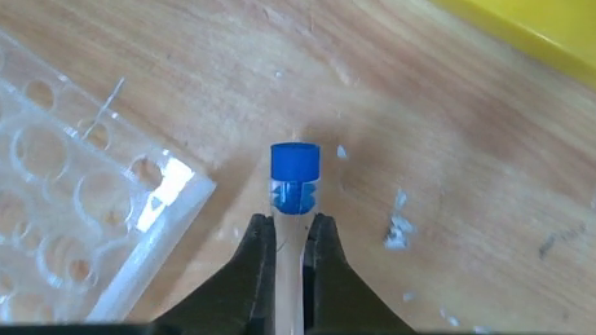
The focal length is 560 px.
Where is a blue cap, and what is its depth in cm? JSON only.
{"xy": [296, 157], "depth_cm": 13.8}
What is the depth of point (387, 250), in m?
0.16
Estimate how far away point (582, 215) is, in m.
0.16
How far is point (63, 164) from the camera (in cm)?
16.6
